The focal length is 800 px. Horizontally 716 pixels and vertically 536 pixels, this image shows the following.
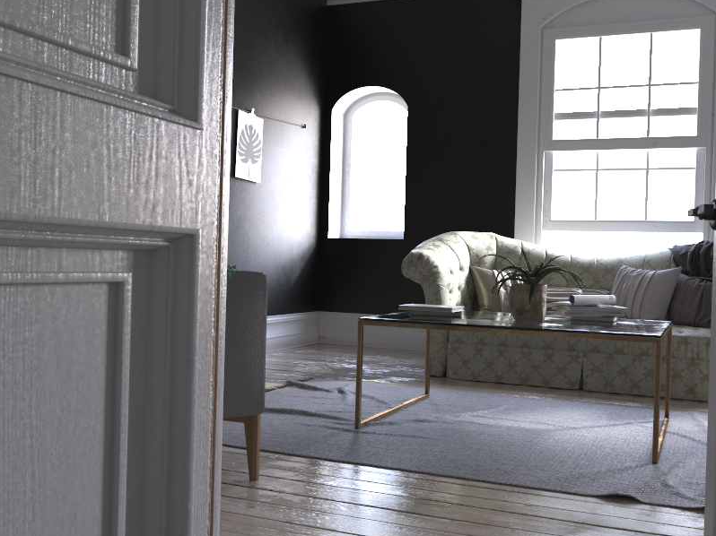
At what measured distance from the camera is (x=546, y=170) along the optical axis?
719 centimetres

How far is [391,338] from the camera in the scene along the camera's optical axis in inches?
308

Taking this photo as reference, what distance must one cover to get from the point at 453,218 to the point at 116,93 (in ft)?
21.8

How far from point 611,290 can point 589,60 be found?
218 centimetres

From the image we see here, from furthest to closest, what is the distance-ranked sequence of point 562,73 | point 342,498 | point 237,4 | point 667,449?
point 562,73 > point 237,4 > point 667,449 > point 342,498

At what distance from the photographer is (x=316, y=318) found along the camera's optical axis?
8129mm

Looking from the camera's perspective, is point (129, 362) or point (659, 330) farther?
point (659, 330)

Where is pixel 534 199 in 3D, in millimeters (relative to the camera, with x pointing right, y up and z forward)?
(1598, 622, 7157)

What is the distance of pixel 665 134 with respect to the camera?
22.1 feet

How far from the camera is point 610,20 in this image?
22.8 ft

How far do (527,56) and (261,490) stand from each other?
5.42 metres

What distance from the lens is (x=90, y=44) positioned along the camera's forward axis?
1075 millimetres

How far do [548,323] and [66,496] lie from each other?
3.22 metres

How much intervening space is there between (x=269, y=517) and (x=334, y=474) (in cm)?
58

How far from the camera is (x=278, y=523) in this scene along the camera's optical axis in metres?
2.56

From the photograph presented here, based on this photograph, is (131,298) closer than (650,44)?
Yes

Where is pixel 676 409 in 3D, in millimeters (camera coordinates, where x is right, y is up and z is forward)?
(1965, -871, 4832)

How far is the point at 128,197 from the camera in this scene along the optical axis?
1103mm

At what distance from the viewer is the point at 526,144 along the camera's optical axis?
719 cm

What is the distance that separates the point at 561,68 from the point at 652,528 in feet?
17.5

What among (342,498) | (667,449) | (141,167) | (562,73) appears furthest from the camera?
(562,73)

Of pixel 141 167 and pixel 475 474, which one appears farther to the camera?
pixel 475 474

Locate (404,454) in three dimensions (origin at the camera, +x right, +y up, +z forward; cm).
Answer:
(20, -82, 348)
